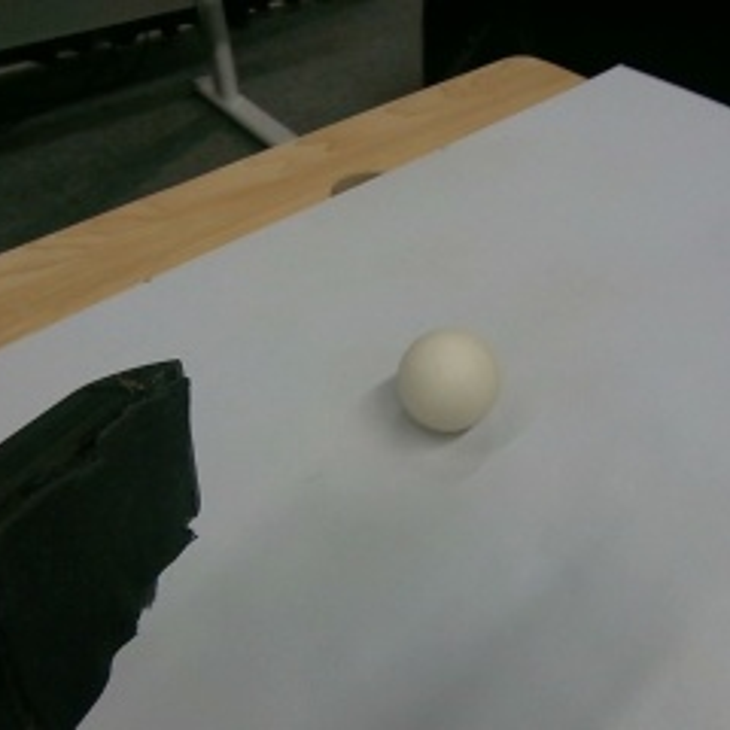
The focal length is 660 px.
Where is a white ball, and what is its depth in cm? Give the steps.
Pixel: (448, 375)
Edges: (396, 380), (497, 380)
Size in the image = 497 - 396 = 101 px
Actual size ≈ 3.8 cm
Depth = focal length * actual size / size in the image = 660 * 3.8 / 101 = 24.8 cm
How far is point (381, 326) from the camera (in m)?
0.306
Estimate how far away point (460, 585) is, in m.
0.223
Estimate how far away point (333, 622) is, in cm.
21.2
